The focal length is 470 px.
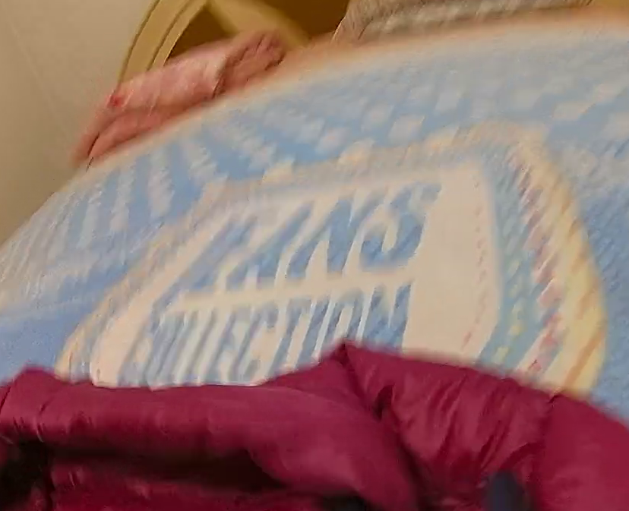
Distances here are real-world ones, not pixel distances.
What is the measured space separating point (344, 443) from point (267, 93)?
2.543 feet

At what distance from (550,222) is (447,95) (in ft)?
0.91

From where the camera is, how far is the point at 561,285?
0.17m

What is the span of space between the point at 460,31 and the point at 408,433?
0.89 m

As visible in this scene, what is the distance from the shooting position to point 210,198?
41.2 cm

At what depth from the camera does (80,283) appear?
1.299 feet

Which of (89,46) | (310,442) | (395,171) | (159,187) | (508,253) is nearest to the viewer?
(310,442)

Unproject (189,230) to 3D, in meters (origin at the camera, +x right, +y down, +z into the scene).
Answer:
(-0.100, -0.023, 0.367)

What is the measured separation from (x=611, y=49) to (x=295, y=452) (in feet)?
1.97

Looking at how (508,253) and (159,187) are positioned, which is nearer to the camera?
(508,253)

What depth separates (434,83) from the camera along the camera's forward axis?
49.3cm

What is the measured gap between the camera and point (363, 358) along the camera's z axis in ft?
0.50

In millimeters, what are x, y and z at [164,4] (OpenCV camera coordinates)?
(-557, -882, 1404)

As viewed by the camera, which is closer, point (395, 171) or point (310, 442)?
point (310, 442)

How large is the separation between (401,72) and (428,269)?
46.3 centimetres

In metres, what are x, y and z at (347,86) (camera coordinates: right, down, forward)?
(0.034, -0.229, 0.608)

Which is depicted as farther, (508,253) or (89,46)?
(89,46)

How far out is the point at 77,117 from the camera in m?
1.79

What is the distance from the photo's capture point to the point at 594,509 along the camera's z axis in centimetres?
7.8

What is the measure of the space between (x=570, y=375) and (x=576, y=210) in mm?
97

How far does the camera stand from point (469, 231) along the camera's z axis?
0.22 m

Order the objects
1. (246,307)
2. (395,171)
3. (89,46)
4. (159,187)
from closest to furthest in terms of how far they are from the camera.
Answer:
(246,307) → (395,171) → (159,187) → (89,46)

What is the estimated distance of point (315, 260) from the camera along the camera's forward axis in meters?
0.25
